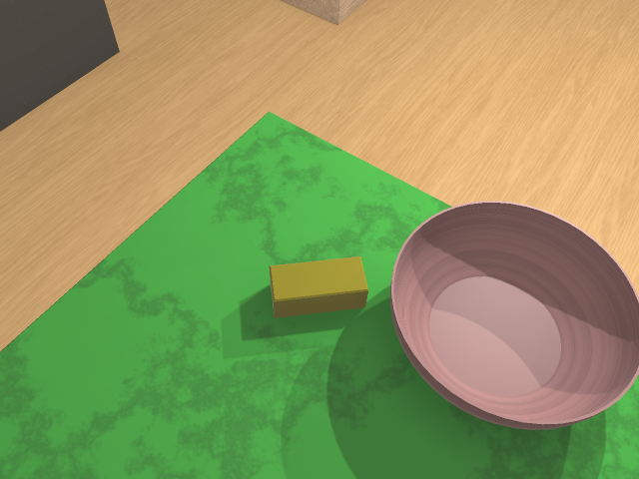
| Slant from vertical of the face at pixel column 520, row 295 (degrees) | 90 |
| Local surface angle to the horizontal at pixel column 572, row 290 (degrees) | 43 |
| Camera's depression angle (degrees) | 55 |
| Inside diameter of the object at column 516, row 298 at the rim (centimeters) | 18.5 |
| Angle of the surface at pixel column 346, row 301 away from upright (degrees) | 0 |
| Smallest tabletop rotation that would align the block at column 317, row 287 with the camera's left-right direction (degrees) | 8 |
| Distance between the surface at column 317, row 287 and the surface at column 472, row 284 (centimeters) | 14.2 |
